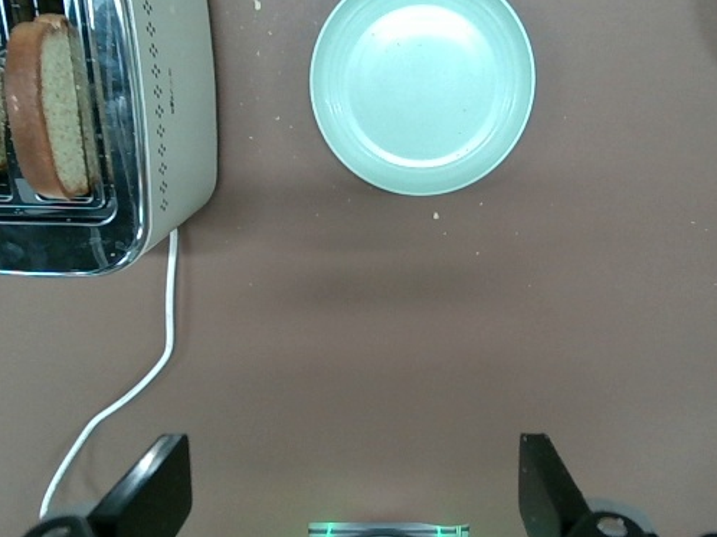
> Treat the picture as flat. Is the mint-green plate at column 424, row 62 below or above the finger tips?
Above.
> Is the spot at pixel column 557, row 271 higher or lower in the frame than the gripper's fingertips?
Higher.
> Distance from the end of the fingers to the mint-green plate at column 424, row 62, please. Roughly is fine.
40 cm.
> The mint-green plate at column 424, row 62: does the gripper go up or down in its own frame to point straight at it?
Up.
